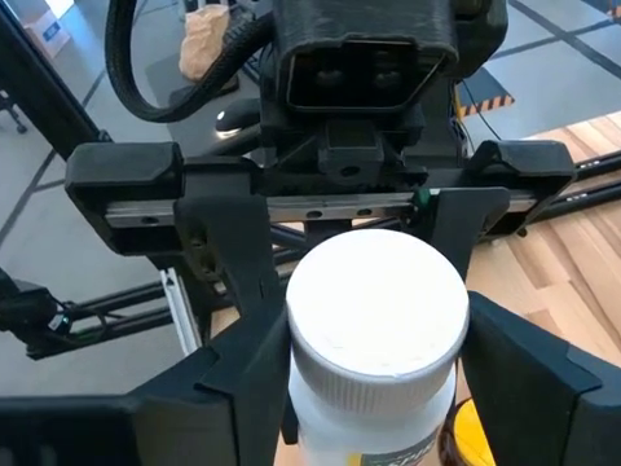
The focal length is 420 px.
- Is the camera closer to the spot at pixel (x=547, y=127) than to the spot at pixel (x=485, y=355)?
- No.
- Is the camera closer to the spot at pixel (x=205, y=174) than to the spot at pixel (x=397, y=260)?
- No.
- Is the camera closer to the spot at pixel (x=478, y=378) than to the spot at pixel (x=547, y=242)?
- Yes.
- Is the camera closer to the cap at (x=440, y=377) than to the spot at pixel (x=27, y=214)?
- Yes.
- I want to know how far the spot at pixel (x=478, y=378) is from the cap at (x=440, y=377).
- About 0.8 centimetres.
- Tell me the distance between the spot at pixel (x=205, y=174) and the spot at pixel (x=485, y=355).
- About 10.9 centimetres.
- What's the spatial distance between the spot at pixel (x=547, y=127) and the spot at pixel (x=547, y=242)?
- About 177.3 centimetres.
